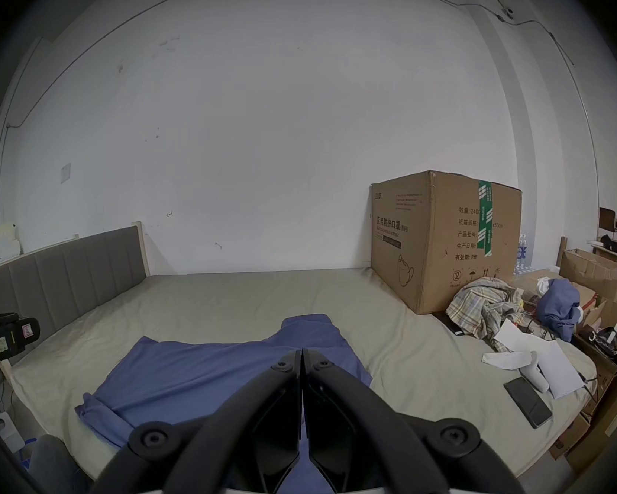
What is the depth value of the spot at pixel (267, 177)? Its depth is about 1.133 m.
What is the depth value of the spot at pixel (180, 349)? Its depth is about 0.474 m.
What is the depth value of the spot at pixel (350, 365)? Its depth is about 0.430 m.
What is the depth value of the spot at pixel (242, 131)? Its depth is about 1.070 m.
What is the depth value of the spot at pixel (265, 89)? Its depth is about 1.014 m.
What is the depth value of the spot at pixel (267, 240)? Its depth is about 1.204 m.
